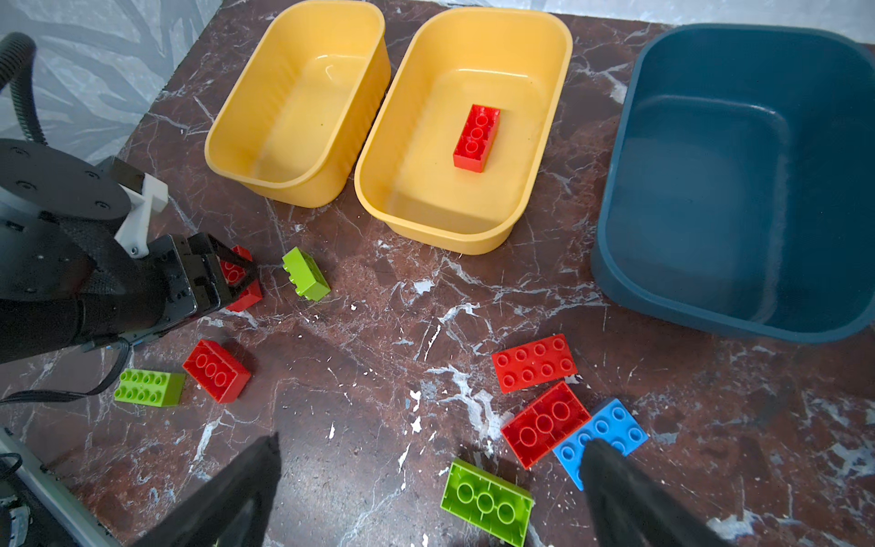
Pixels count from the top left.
**Question:** In an unaltered print of this photo, which half, left or right, should you tell a friend to check for the part of the teal container at [738, 42]?
**Answer:** Right.

**Question:** Suppose the image is cut down the middle and the two halves trade places. Would the part of the teal container at [738, 42] then sit in the right-hand half?
**Answer:** No.

**Question:** Pulling the blue lego at [611, 429] toward the side edge of the photo it's farthest from: right or left?
**Answer:** Left.

**Question:** Suppose the blue lego at [611, 429] was the goal and the gripper had been traveling to the left as the camera sees it. Has it stopped short or overshot?
**Answer:** Overshot.

